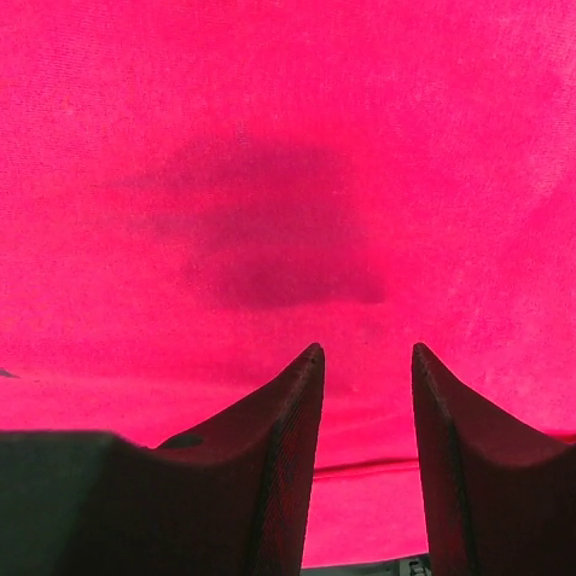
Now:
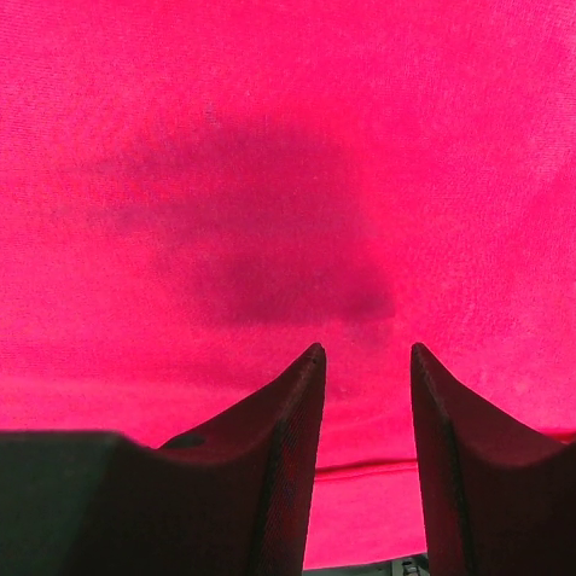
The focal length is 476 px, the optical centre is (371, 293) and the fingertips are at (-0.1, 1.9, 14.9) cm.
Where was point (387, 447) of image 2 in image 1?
[395, 446]
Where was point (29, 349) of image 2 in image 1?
[69, 347]
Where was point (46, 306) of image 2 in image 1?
[86, 307]
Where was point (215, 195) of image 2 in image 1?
[244, 207]
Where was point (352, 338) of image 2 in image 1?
[364, 341]
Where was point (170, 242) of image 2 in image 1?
[201, 249]
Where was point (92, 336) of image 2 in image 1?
[126, 336]
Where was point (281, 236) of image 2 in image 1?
[302, 244]
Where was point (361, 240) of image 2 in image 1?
[375, 248]
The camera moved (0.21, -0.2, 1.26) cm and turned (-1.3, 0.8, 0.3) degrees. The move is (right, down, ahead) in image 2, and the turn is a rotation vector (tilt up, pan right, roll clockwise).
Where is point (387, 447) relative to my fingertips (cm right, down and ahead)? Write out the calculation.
In image 1: (395, 446)
Lens distortion: small
Without the rotation = (395, 446) rotated by (1.3, -0.8, -0.3) degrees = (389, 434)
Parallax in y = 434 - 447 = -13 px
Pixels from centre = 434 - 293 = 141 px
Depth = (focal length * move down - pixels from centre * move ahead) / parallax = (476 * (-0.2) - 141 * 1.26) / (-13) = (-95.2 - 177.66) / (-13) = -272.86 / (-13) = 21.0 cm
Right of the camera = (x - centre x) * depth / focal length = (387 - 371) * 21.0 / 476 = 0.7 cm
Down from the camera = (y - centre y) * depth / focal length = (447 - 293) * 21.0 / 476 = 6.8 cm
Offset = (right, down, depth) - fingertips = (0.7, 6.8, 21.0) - (-0.1, 1.9, 14.9) = (0.8, 4.9, 6.1) cm
If I closed now, would that point be between the fingertips? no
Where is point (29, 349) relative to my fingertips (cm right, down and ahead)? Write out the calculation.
In image 1: (69, 347)
Lens distortion: small
Without the rotation = (69, 347) rotated by (1.3, -0.8, -0.3) degrees = (61, 338)
Parallax in x = 61 - 29 = 32 px
Pixels from centre = 61 - 371 = -310 px
Depth = (focal length * move right - pixels from centre * move ahead) / parallax = (476 * 0.21 - (-310) * 1.26) / 32 = (99.96 - (-390.6)) / 32 = 490.56 / 32 = 15.3 cm
Right of the camera = (x - centre x) * depth / focal length = (29 - 371) * 15.3 / 476 = -11.0 cm
Down from the camera = (y - centre y) * depth / focal length = (349 - 293) * 15.3 / 476 = 1.8 cm
Offset = (right, down, depth) - fingertips = (-11.0, 1.8, 15.3) - (-0.1, 1.9, 14.9) = (-10.9, -0.1, 0.4) cm
If I closed now, would that point be between the fingertips? no
